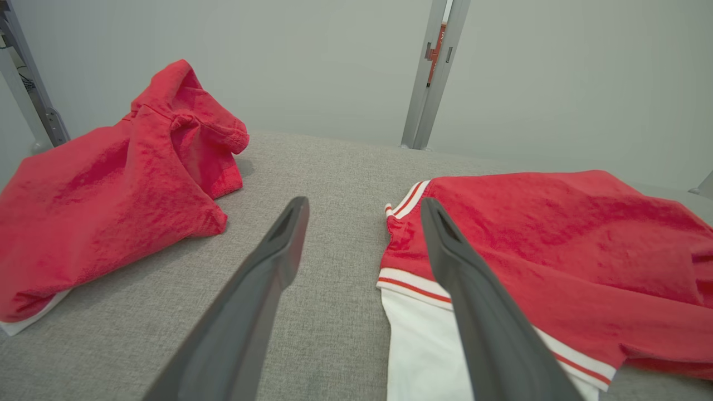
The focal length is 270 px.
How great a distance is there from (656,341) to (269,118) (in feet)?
2.542

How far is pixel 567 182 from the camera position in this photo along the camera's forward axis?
0.270m

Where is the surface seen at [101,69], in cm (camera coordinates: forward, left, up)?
(66.1, 65.4, 31.2)

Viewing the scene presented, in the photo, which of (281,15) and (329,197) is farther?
(281,15)

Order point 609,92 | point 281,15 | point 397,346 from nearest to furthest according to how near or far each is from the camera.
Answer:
point 397,346 < point 281,15 < point 609,92

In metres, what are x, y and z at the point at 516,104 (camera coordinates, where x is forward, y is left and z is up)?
(0.700, -0.413, 0.227)

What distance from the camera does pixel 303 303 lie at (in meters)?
0.194

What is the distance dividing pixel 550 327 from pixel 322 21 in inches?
26.48

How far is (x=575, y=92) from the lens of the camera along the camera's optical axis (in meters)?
0.679

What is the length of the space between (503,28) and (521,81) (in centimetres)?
13.7

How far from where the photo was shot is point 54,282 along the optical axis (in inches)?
6.23

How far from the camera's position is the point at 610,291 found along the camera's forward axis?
0.625 ft

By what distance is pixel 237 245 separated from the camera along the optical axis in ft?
0.747

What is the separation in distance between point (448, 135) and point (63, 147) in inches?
29.32

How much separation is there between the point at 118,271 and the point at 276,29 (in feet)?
1.980

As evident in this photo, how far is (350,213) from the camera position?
10.89 inches

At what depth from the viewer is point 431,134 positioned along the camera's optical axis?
75.4 centimetres

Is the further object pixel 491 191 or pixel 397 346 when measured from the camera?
pixel 491 191

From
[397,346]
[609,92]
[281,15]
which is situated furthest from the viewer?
[609,92]

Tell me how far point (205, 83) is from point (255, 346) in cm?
77.8

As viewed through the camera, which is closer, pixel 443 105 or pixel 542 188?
pixel 542 188

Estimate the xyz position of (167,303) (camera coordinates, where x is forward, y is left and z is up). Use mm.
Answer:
(184, 131, -77)

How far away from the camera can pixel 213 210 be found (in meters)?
0.227
